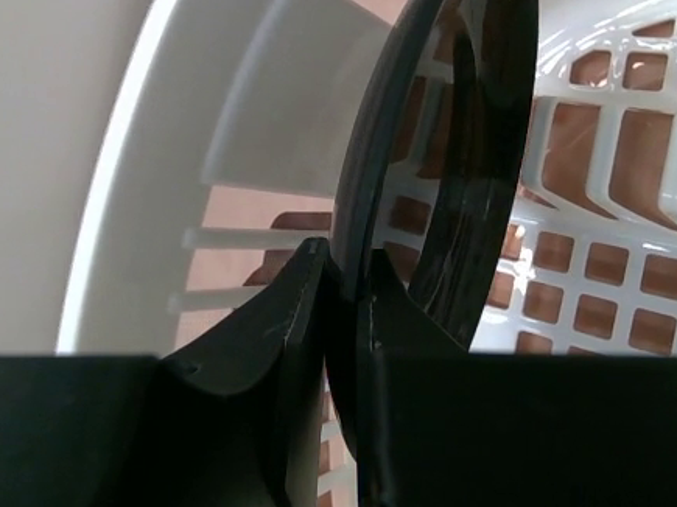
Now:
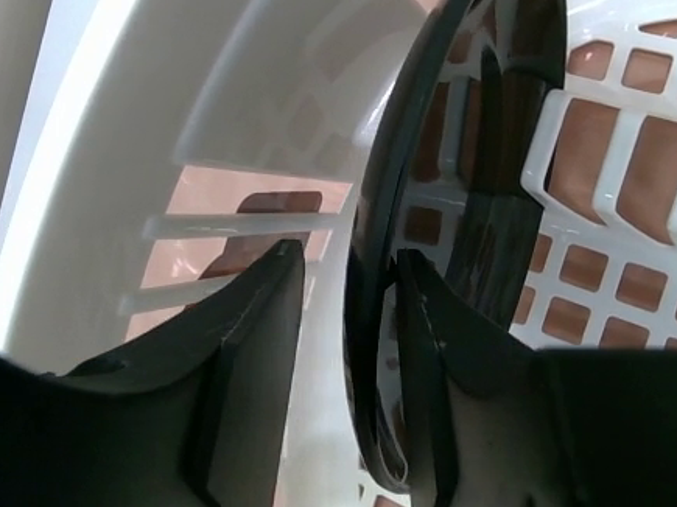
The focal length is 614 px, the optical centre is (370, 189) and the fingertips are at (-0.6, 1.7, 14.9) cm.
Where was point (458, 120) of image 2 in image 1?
[432, 114]
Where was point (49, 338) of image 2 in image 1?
[112, 333]
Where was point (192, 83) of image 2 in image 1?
[211, 116]
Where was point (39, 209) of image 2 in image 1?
[97, 221]
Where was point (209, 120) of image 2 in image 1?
[230, 145]
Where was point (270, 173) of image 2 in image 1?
[299, 194]
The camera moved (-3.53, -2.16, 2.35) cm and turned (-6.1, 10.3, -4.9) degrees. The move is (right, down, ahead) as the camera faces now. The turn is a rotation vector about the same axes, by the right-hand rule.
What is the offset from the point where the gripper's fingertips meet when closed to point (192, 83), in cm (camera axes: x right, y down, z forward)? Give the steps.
Match in image 1: (211, 116)
Lens distortion: small
Without the rotation = (211, 116) rotated by (6.1, -10.3, 4.9) degrees = (92, 22)
Shift in x = 92 - 192 = -100 px
Pixels from centre = 92 - 370 = -278 px
Depth = (focal length × move right - pixels from centre × move ahead) / shift = (614 × (-3.53) - (-278) × 2.35) / (-100) = (-2167.42 - (-653.3)) / (-100) = -1514.12 / (-100) = 15.1 cm
Right of the camera = (x - centre x) × depth / focal length = (192 - 370) × 15.1 / 614 = -4.4 cm
Down from the camera = (y - centre y) × depth / focal length = (83 - 189) × 15.1 / 614 = -2.6 cm
From the fingertips = (right, down, depth) - fingertips = (-4.4, -2.6, 15.1) - (-0.6, 1.7, 14.9) = (-3.8, -4.3, 0.2) cm
If I closed now, would that point be between the fingertips? no
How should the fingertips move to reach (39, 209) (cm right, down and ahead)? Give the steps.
Match in image 1: (97, 221)
Lens distortion: small
Without the rotation = (97, 221) rotated by (6.1, -10.3, 4.9) degrees = (-48, 124)
Shift in x = -48 - 39 = -87 px
Pixels from centre = -48 - 370 = -418 px
Depth = (focal length × move right - pixels from centre × move ahead) / shift = (614 × (-3.53) - (-418) × 2.35) / (-87) = (-2167.42 - (-982.3)) / (-87) = -1185.12 / (-87) = 13.6 cm
Right of the camera = (x - centre x) × depth / focal length = (39 - 370) × 13.6 / 614 = -7.3 cm
Down from the camera = (y - centre y) × depth / focal length = (209 - 189) × 13.6 / 614 = 0.4 cm
From the fingertips = (right, down, depth) - fingertips = (-7.3, 0.4, 13.6) - (-0.6, 1.7, 14.9) = (-6.7, -1.3, -1.3) cm
If I closed now, would that point be between the fingertips? no
